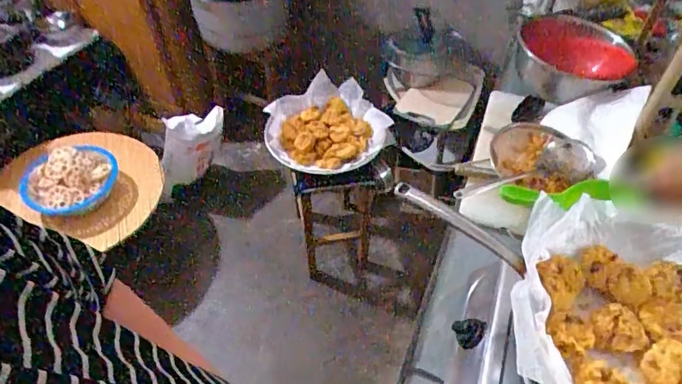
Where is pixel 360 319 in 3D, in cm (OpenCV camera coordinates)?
(7.0, 46.0, 170.2)

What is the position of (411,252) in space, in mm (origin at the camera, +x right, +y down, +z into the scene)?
(279, 241, 1871)

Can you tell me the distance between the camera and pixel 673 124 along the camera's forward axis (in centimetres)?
103.3

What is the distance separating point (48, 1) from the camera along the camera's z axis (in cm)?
179.5

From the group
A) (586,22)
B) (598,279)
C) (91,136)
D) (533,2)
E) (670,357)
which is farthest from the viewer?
(91,136)

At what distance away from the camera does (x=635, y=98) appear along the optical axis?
1.110 m

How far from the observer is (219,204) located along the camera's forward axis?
6.483 feet

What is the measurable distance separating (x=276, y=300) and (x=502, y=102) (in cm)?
109.8

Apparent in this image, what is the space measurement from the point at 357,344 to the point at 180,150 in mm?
1001

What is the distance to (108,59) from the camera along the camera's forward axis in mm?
1889

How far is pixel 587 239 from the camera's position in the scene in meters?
0.747

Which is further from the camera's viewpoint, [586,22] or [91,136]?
[91,136]

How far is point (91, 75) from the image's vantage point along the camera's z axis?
188.7cm

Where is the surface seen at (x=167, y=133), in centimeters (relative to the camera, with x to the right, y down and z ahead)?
(-66.5, -22.5, 180.7)

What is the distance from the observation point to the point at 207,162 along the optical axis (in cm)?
190.4

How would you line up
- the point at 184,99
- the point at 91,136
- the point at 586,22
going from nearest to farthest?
the point at 586,22 < the point at 91,136 < the point at 184,99

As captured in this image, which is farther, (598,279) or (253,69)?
(253,69)

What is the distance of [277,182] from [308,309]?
567 mm

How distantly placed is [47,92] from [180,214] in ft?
2.259

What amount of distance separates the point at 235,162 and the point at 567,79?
1.558 m

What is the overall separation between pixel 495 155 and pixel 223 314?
1202 millimetres

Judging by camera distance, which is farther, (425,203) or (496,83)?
(496,83)

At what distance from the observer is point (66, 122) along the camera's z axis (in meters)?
1.879
